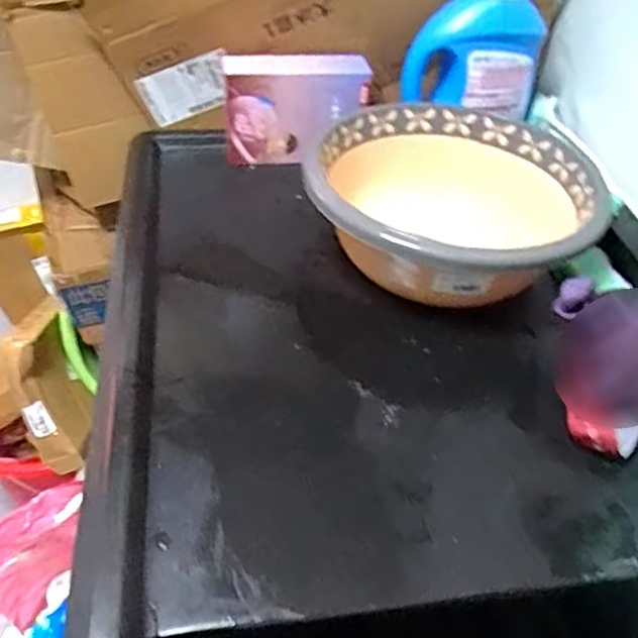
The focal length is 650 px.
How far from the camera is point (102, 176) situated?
95.4 centimetres

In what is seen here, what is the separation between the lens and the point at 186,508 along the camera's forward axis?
1.619 feet

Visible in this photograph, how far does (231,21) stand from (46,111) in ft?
0.922

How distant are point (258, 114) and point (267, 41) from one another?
10.2 cm

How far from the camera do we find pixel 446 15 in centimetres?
80.1

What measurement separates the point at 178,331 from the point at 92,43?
41.7 centimetres

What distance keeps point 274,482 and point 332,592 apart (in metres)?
0.097

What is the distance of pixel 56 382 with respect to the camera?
1161 mm

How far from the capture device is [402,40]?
2.807ft

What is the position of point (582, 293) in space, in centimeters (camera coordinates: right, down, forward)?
(23.6, -2.3, 57.7)

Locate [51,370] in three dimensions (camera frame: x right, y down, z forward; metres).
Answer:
(-0.475, 0.092, 1.149)

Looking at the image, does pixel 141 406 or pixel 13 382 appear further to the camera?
pixel 13 382

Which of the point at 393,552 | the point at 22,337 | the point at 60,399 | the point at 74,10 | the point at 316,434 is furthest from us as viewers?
the point at 60,399

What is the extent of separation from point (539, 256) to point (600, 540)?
0.244 m

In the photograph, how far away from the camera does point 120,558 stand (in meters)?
0.455

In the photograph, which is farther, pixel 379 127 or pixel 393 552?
pixel 379 127

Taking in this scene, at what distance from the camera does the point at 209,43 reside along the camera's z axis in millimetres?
829

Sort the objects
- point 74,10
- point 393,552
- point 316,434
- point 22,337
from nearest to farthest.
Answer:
point 393,552 → point 316,434 → point 74,10 → point 22,337

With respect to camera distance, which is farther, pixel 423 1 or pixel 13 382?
pixel 13 382

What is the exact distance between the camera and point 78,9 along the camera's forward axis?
0.764 m

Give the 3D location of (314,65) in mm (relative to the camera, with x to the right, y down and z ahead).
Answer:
(-6, -317, 806)

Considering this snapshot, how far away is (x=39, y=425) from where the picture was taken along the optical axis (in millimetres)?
1093

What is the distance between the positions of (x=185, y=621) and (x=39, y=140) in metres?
0.717
